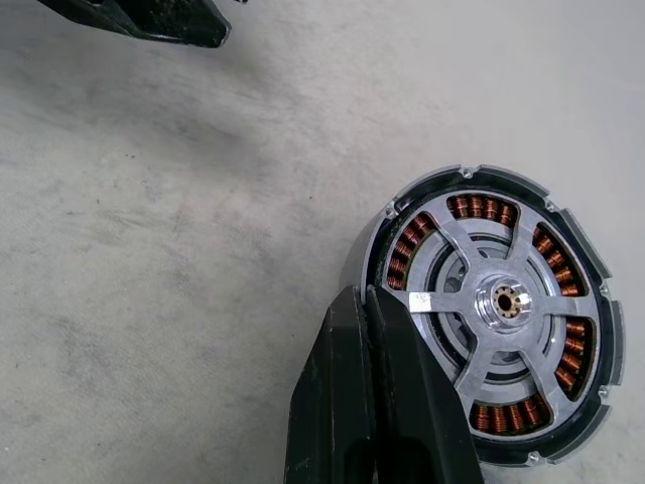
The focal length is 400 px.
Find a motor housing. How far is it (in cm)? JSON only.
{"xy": [375, 258], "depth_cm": 10.6}
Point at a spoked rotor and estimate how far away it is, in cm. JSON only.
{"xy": [505, 304], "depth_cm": 10.3}
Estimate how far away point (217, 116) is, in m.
0.149
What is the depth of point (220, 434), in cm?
10.5
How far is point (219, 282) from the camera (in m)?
0.122
